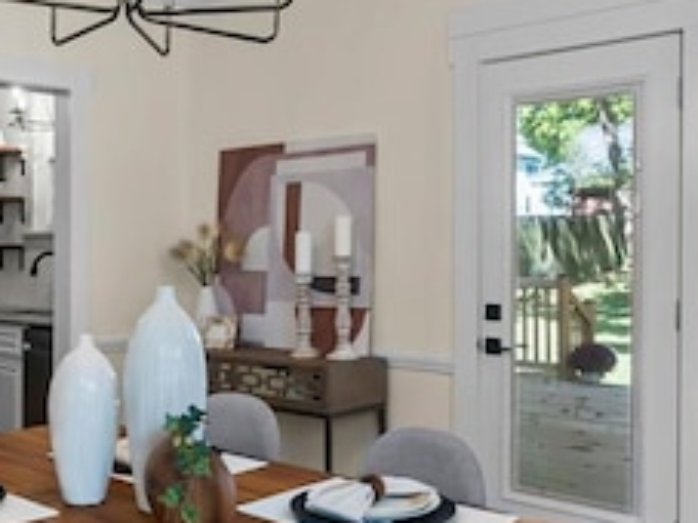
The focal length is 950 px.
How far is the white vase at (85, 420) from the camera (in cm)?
195.4
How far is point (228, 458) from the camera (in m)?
2.402
